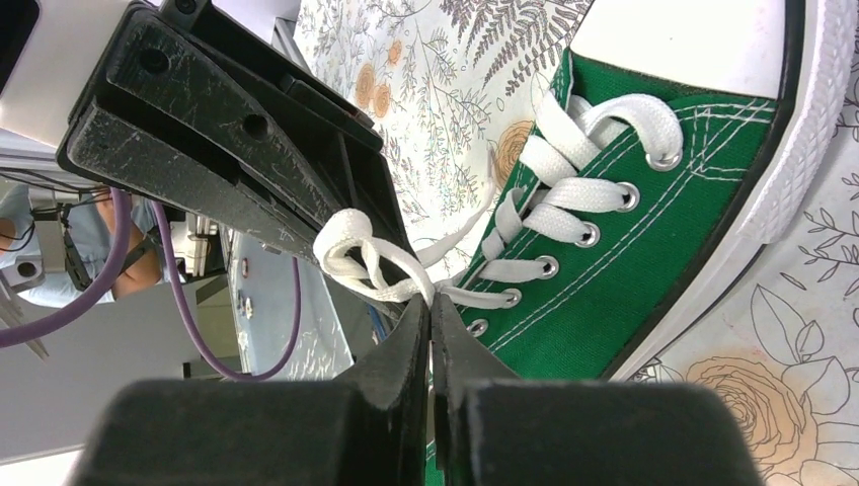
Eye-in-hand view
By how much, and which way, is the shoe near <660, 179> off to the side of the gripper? 7.1cm right.
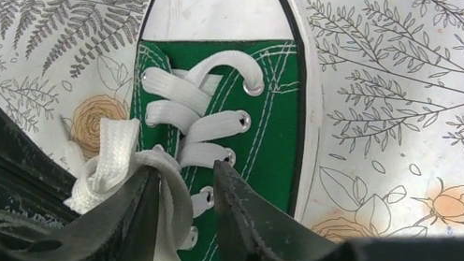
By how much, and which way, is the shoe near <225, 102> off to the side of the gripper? 1.7cm right.
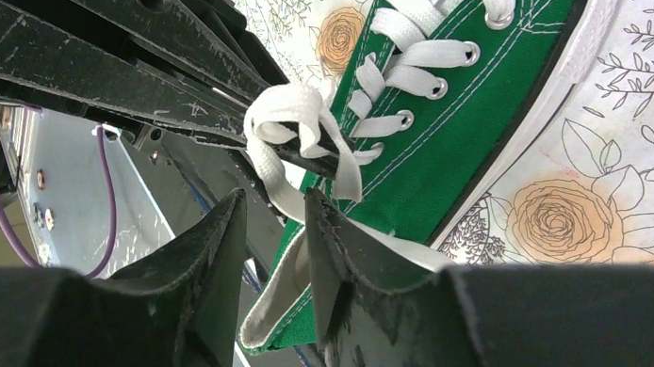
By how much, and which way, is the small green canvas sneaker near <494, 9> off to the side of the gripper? 7.8cm right.
